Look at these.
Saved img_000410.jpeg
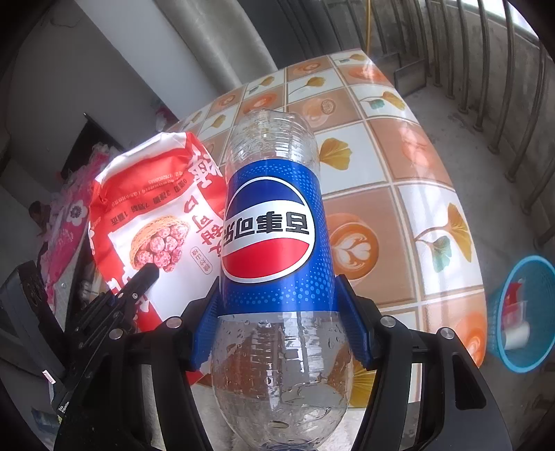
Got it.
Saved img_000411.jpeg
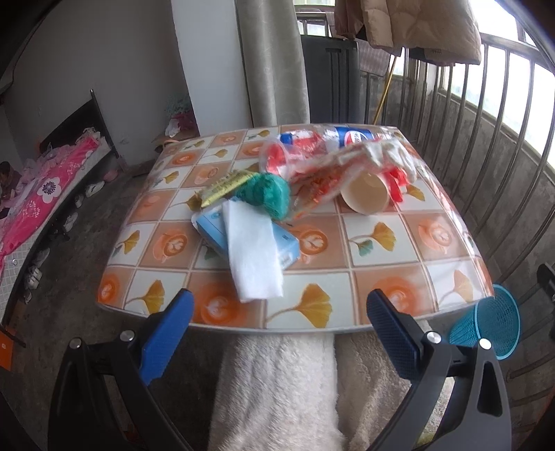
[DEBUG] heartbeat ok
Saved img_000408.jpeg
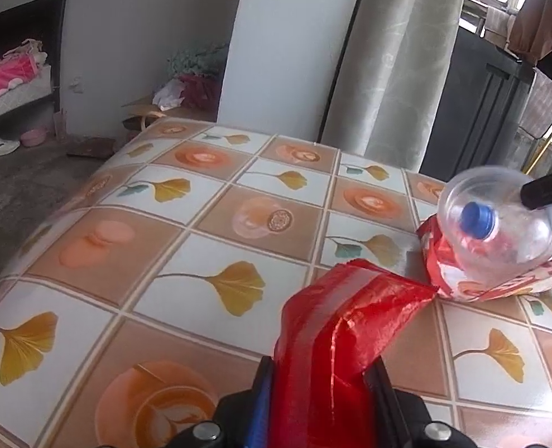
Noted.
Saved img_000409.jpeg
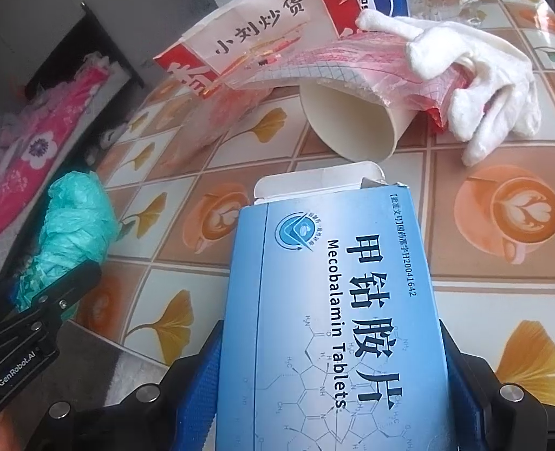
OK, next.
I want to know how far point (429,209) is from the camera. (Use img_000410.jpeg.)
~0.130 metres.
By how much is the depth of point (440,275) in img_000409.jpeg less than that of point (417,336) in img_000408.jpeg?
0.059 metres.
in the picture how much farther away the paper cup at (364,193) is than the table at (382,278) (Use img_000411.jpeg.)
~0.058 metres.
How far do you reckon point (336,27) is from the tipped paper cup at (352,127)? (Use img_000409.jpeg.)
~0.124 metres.
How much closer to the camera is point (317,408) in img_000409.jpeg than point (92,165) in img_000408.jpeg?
1.316 metres.
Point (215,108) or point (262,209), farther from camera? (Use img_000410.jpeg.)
Point (215,108).
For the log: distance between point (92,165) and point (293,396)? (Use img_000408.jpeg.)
~1.588 metres.
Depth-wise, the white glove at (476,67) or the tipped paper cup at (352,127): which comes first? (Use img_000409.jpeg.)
The white glove.
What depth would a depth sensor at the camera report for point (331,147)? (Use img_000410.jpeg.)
~0.194 metres.
